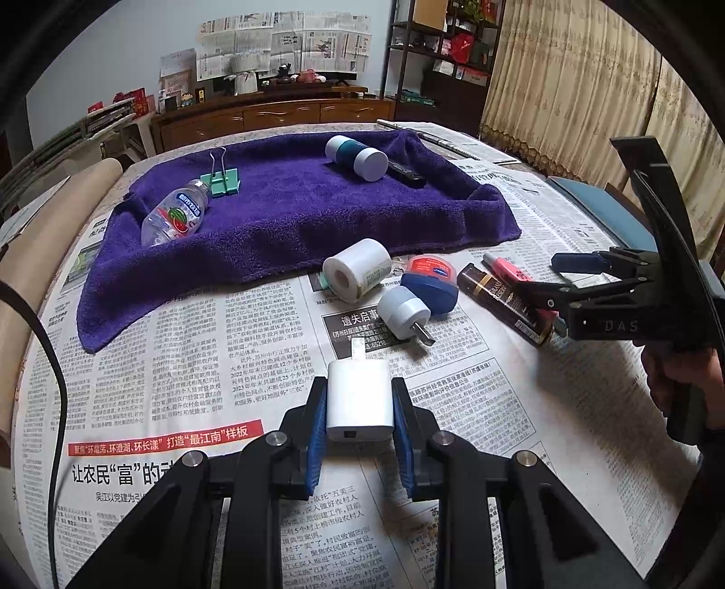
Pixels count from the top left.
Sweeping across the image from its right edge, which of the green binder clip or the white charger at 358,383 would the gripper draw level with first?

the white charger

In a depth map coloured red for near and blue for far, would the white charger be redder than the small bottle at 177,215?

yes

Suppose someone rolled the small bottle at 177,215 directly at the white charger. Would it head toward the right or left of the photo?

right

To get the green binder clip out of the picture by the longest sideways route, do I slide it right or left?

right

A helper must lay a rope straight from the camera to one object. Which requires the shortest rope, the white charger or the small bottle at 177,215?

the white charger

